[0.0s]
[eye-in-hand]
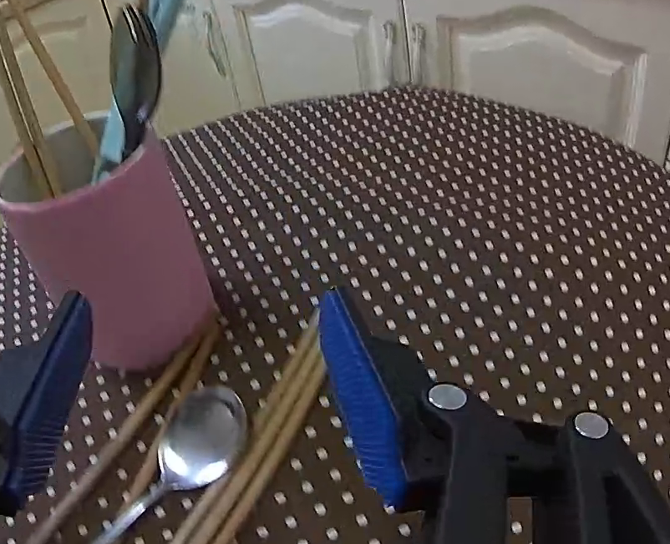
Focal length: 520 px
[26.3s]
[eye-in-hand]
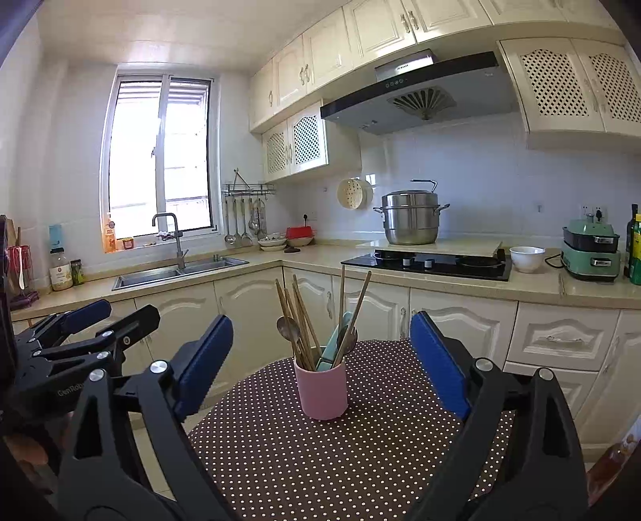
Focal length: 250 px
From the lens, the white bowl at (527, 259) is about 64 cm away.
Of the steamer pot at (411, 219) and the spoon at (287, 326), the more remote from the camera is the steamer pot.
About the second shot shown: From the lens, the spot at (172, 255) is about 145 cm away.
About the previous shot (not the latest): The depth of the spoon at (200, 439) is 20 cm.
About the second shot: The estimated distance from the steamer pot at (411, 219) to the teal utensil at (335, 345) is 80 cm.
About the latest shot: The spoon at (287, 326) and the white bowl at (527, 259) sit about 82 cm from each other.
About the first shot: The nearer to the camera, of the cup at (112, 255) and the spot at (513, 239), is the cup at (112, 255).
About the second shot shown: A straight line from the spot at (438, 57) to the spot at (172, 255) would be 192 cm long.
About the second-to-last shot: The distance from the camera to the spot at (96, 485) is 20 cm.
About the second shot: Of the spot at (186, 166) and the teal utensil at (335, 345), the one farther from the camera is the spot at (186, 166).
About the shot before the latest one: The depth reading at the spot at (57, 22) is 95 cm.
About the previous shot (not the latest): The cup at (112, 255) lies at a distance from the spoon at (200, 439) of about 9 cm.
